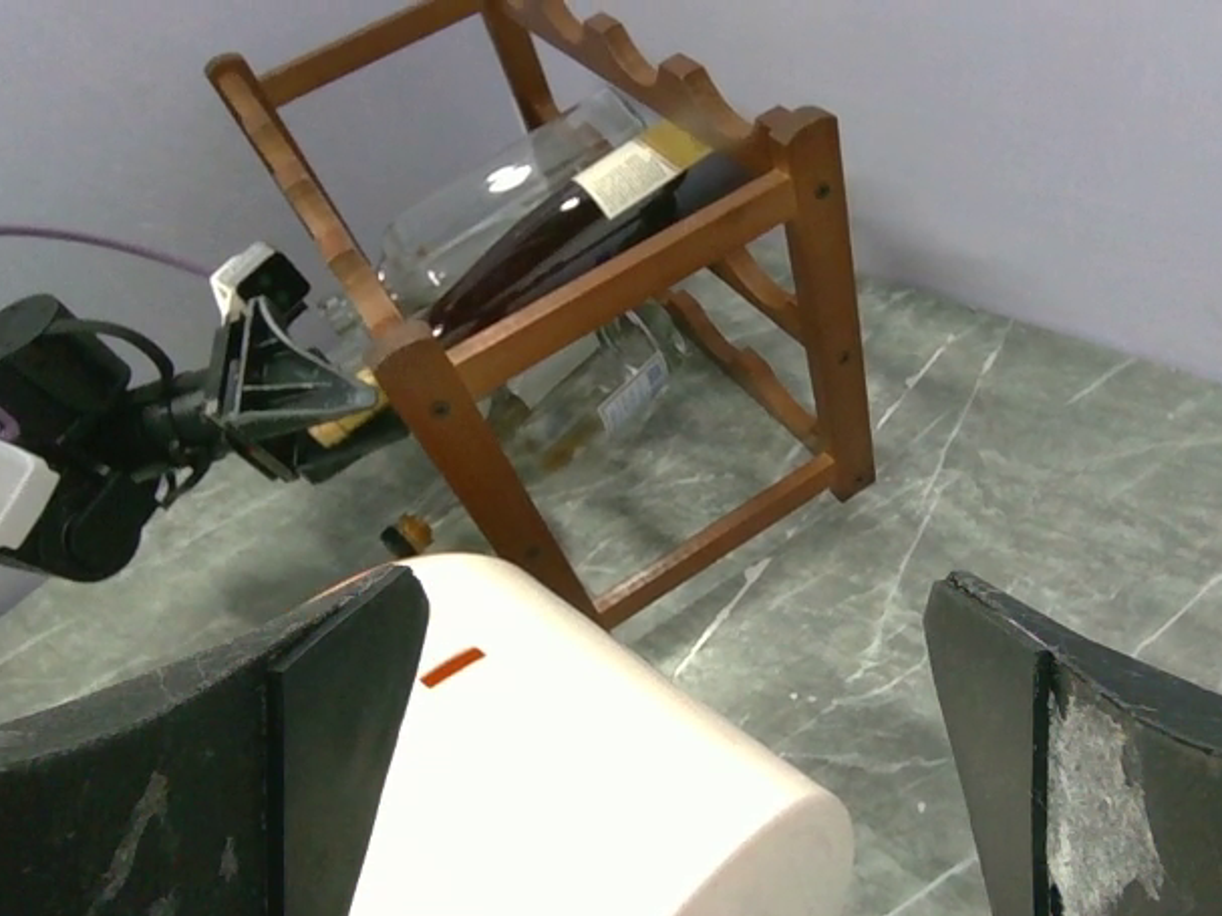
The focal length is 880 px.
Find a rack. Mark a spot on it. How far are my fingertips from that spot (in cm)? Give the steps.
Where the fingertips would meet: pixel (674, 589), depth ≈ 14.9 cm
Rack: pixel (784, 141), depth ≈ 39.2 cm
Forward = object depth - fingertip depth = 39.2 - 14.9 = 24.3 cm
Right of the fingertips ≈ 4.0 cm
Down from the fingertips ≈ -17.0 cm
Distance = sqrt(forward^2 + right^2 + down^2) = sqrt(24.3^2 + 4.0^2 + (-17.0)^2) = 29.9 cm
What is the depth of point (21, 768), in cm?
6.4
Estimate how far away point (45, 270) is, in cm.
65.5
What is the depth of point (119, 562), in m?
0.526
